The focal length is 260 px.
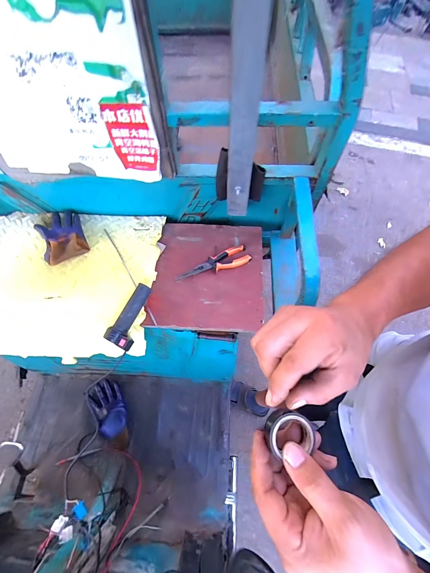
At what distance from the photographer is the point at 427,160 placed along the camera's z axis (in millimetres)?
2140

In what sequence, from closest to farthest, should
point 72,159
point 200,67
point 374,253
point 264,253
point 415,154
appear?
point 72,159 < point 264,253 < point 200,67 < point 374,253 < point 415,154

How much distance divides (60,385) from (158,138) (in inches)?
35.41

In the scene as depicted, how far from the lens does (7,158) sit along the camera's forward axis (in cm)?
54.1

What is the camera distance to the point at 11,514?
76.9cm

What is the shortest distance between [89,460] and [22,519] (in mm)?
233

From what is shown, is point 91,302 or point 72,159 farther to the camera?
point 91,302

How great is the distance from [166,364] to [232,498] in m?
0.455

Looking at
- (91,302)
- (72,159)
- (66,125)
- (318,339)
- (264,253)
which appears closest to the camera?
(318,339)

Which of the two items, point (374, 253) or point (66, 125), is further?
point (374, 253)

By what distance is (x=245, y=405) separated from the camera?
3.825 ft

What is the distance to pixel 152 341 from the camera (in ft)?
2.206

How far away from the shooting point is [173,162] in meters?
0.556

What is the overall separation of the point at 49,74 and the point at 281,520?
2.078 ft

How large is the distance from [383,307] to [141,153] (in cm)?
50.6

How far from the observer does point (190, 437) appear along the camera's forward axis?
83.4 centimetres

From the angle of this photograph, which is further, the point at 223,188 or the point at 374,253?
the point at 374,253

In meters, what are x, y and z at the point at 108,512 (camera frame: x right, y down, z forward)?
(-0.296, 0.632, 0.713)

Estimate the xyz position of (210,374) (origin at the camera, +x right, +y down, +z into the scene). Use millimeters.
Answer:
(-15, 301, 871)

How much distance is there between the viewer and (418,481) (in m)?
0.268

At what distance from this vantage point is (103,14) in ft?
1.105

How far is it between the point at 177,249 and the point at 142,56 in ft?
1.280

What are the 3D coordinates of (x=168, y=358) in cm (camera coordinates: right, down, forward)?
(-13.5, 20.6, 73.5)
